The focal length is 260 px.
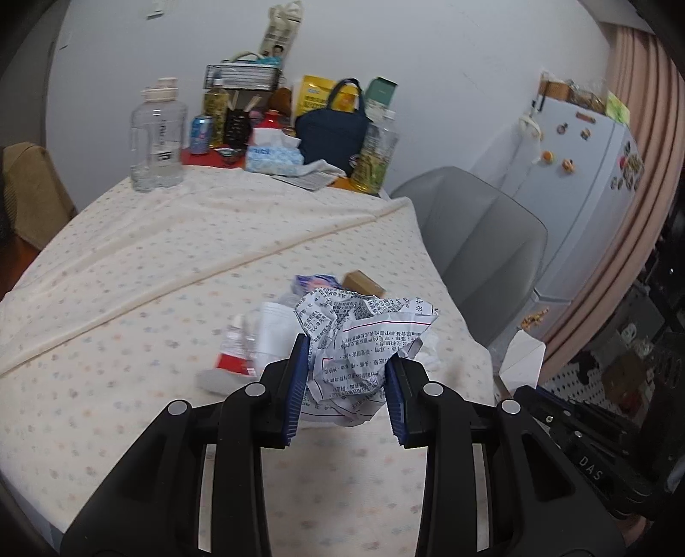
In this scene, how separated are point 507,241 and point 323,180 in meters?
0.498

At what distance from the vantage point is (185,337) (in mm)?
219

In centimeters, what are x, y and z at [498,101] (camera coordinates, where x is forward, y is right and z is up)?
(86.7, 73.2, 80.7)

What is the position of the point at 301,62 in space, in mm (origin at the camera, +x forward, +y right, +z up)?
(749, -154, 804)

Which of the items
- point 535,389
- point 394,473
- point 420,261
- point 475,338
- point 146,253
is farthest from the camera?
point 475,338

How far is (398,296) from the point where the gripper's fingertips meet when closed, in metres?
0.247

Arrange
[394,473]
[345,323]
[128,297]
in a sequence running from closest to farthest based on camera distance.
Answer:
[345,323] < [394,473] < [128,297]

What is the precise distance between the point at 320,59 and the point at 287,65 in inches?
5.01

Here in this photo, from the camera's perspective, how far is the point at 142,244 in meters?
0.291

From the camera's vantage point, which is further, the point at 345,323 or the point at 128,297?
the point at 128,297

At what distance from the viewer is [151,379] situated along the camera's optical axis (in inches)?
6.83

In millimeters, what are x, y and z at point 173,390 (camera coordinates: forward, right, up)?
(175, -144, -99)

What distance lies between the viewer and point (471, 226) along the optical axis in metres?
0.655

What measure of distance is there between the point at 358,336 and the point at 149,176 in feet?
1.690

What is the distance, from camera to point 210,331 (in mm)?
236

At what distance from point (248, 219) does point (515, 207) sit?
2.134 ft

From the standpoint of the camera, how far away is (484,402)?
25.3 centimetres

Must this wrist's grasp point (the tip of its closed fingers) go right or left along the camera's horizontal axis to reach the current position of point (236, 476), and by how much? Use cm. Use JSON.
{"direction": "left", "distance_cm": 2.3}

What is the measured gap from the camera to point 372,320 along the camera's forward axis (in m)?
0.108

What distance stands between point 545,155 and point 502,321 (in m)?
0.890

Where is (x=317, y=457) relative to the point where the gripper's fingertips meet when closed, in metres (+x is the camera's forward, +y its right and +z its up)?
(0.042, -0.020, -0.111)

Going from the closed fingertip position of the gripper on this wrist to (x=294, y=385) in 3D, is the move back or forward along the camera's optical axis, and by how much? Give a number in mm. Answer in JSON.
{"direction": "back", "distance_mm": 46}

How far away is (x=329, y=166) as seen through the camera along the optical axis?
688 millimetres

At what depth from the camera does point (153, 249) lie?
0.292 m

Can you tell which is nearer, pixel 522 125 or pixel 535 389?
pixel 535 389

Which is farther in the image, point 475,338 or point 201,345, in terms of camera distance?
point 475,338

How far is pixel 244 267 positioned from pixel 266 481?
251 mm
